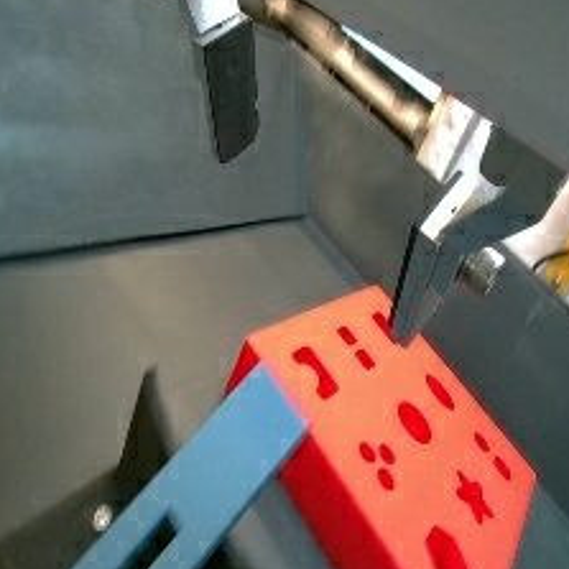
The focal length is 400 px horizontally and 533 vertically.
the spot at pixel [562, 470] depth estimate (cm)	47
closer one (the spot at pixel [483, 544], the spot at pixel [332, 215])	spot at pixel [483, 544]
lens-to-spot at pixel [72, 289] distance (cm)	34
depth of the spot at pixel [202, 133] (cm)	49
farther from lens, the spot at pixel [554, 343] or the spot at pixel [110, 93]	spot at pixel [554, 343]
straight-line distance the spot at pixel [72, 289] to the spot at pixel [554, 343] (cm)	53
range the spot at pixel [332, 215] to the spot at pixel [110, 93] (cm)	34
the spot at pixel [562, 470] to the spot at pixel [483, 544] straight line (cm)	25
